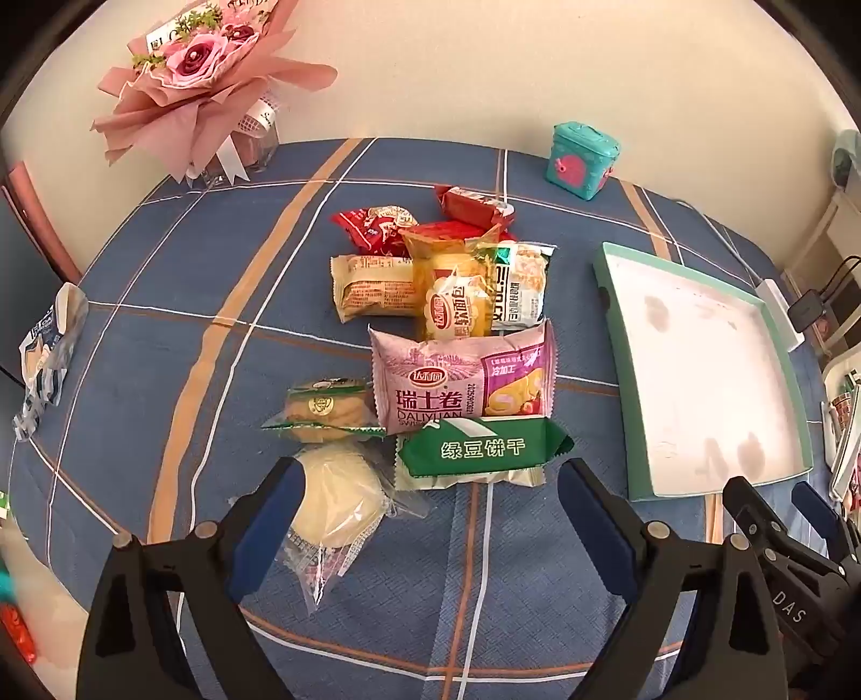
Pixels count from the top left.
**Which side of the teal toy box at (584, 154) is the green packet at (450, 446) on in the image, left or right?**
Left

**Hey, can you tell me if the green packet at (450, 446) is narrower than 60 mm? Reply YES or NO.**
YES

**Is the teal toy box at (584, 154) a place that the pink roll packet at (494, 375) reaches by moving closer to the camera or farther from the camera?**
Farther

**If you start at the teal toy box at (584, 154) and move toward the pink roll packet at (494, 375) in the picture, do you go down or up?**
Down

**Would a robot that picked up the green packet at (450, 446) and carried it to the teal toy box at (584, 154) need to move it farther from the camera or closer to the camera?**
Farther

